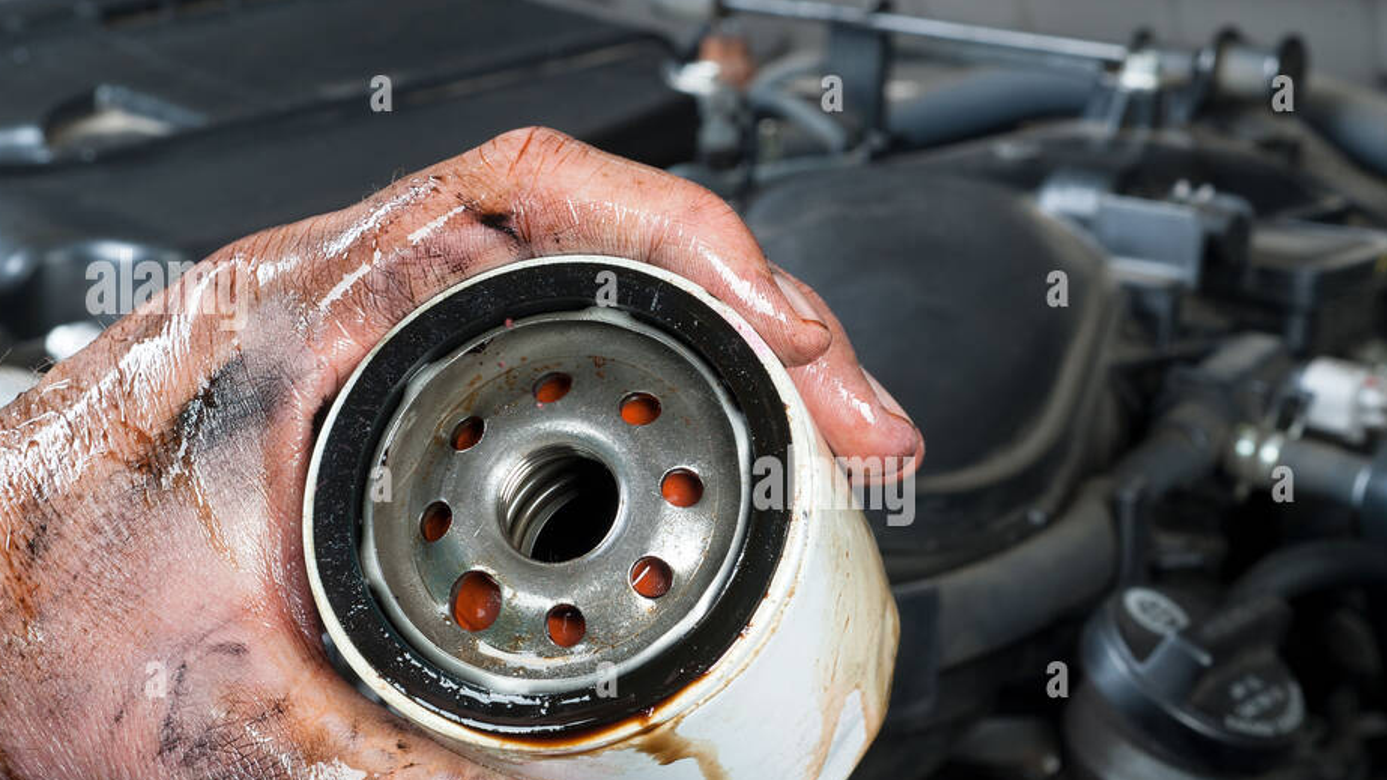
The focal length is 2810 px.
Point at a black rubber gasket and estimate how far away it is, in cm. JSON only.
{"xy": [457, 334], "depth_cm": 38.1}
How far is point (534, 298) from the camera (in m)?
0.380
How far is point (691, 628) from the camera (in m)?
0.369
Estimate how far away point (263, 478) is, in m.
0.389
